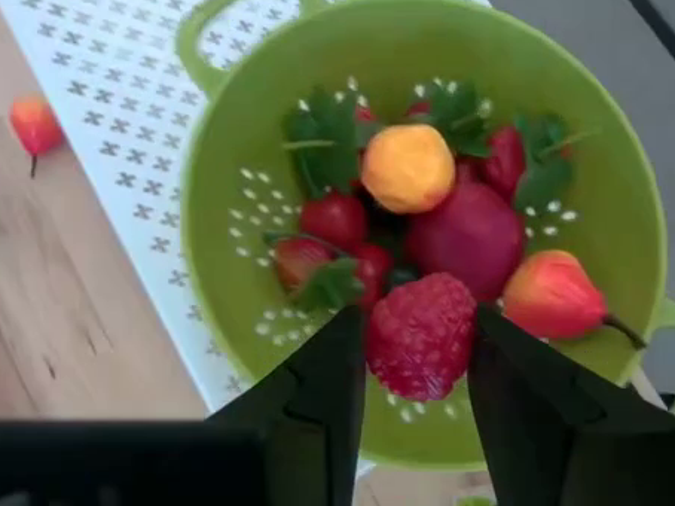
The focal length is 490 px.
Prompt: is the red raspberry thinner than 40 millimetres across
Response: yes

Prompt: What distance separates the red raspberry seen at (418, 332) from the green colander seen at (608, 210)? I need it in millimetres.
Response: about 111 millimetres

